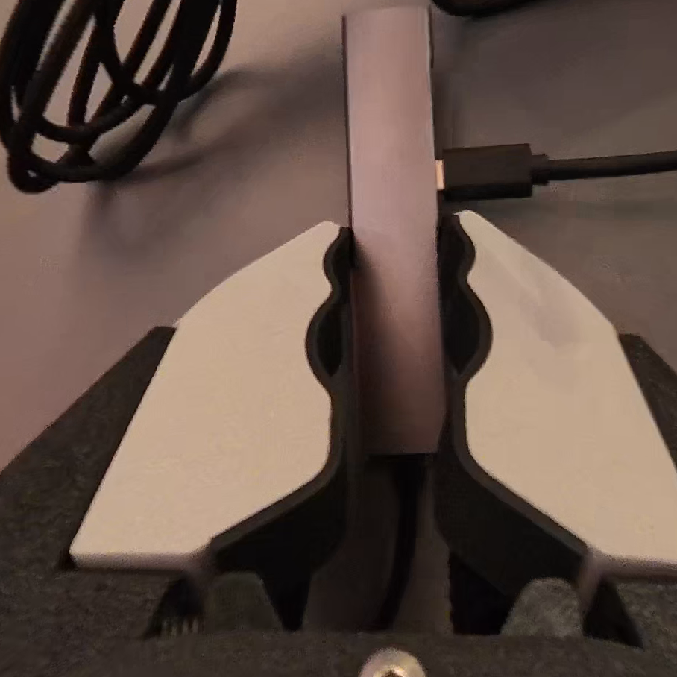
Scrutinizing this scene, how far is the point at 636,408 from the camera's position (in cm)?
7.9

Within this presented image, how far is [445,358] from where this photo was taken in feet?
0.442

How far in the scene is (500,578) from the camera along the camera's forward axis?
0.075m

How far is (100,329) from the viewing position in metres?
0.164

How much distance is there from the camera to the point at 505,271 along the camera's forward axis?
105 millimetres
